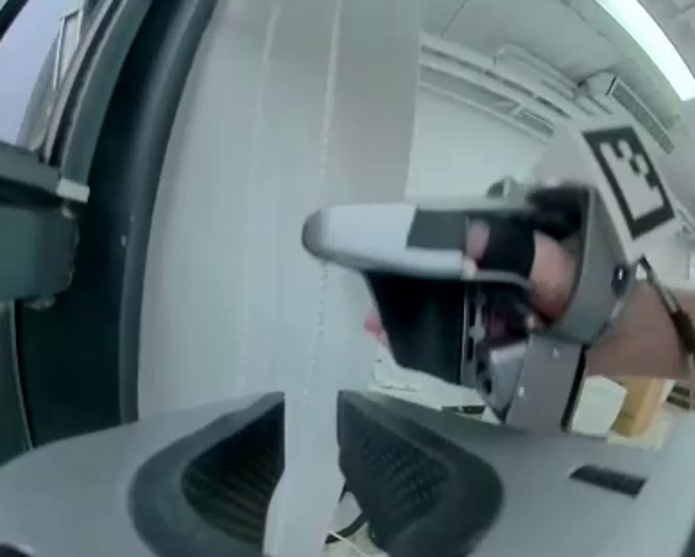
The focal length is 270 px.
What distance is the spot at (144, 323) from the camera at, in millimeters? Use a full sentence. The depth of the spot at (144, 323) is 211 mm.
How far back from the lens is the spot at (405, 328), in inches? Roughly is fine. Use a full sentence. Seen from the camera, the spot at (405, 328) lies at a depth of 6 in.
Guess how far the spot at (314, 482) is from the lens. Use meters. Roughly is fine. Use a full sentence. Measured from the camera, the spot at (314, 482) is 0.27 m away.
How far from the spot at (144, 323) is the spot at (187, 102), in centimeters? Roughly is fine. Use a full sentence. The 3D distance between the spot at (187, 102) and the spot at (144, 323) comes to 22 cm.
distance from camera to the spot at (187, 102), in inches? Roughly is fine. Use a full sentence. Relative to the camera, the spot at (187, 102) sits at a depth of 8 in.
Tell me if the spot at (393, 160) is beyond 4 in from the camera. Yes.
